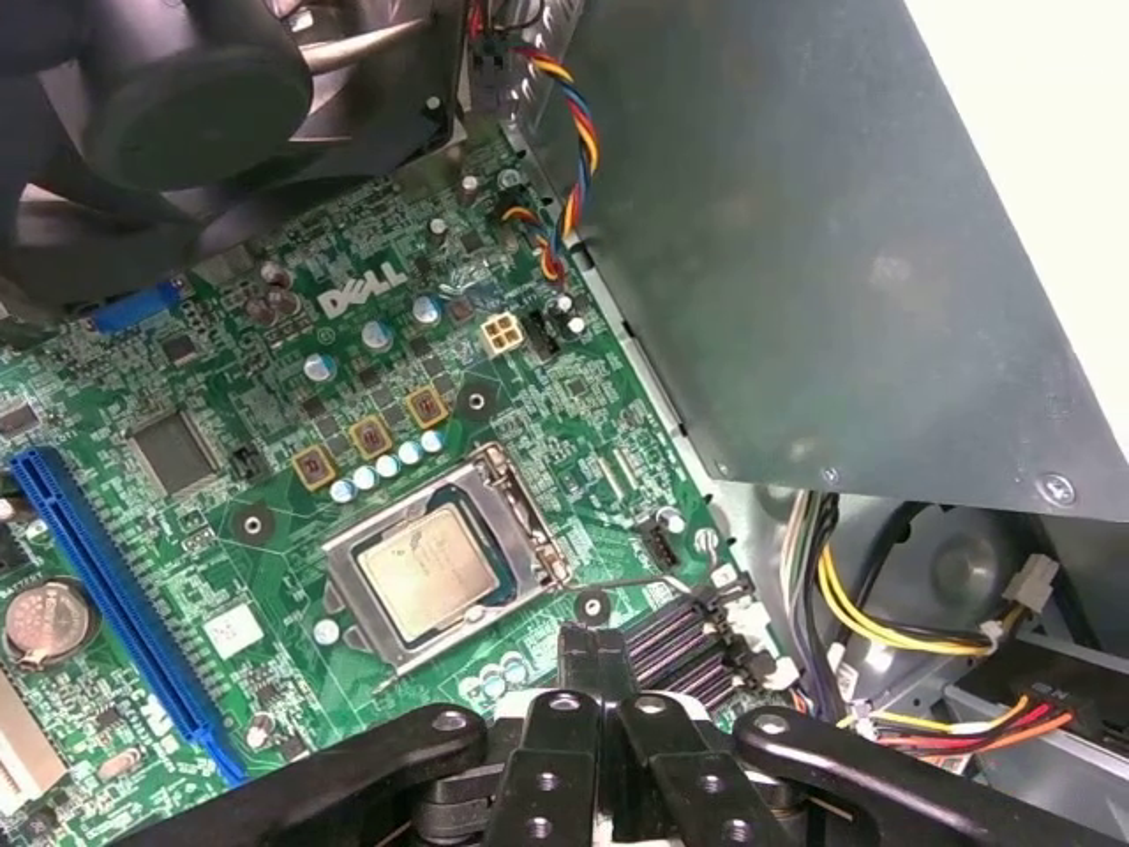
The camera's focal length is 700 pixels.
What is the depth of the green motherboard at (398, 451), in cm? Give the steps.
Physical size ~ 16.0 cm
Edges: (143, 588), (614, 336)
Apparent size = sqrt((614 - 143)**2 + (588 - 336)**2) = 534 px
Depth = focal length * physical size / apparent size = 700 * 16.0 / 534 = 21.0 cm
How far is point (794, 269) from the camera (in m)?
0.140
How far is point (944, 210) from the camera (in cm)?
10.0
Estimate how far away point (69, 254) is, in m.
0.133
